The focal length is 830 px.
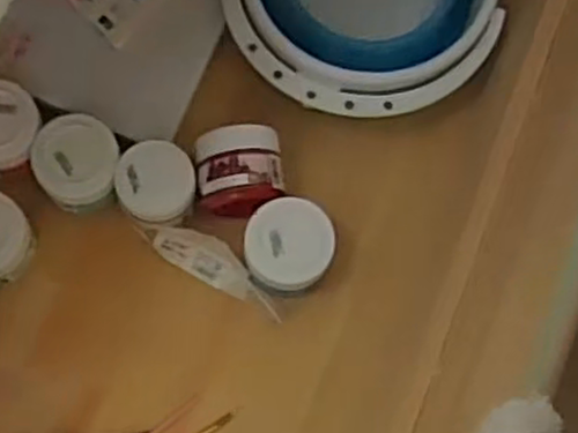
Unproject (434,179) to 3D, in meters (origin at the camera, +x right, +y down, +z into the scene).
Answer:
(0.106, -0.026, 0.625)

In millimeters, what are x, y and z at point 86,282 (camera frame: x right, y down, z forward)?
(-155, 50, 617)

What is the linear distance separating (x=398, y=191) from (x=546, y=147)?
5.66 inches

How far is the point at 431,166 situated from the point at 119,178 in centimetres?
23.0

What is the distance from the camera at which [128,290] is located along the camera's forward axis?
2.033 ft

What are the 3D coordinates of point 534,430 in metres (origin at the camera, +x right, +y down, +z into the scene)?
(0.095, 0.084, 0.329)

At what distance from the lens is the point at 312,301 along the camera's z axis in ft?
2.024

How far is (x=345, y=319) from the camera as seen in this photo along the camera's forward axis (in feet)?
1.984

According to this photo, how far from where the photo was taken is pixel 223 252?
2.017ft

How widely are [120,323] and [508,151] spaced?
0.989ft

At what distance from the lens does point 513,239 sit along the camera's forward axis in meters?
0.499

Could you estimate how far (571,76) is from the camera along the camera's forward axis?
1.709ft

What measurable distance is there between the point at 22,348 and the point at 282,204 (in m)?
0.224

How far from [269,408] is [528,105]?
27.0cm

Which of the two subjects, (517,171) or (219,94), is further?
(219,94)

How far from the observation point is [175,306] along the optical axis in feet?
2.025

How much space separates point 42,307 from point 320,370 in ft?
0.704

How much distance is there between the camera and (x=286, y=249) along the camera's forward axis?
22.57 inches

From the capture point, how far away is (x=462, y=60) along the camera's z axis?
61.8 cm

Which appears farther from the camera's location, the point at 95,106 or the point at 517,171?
the point at 95,106
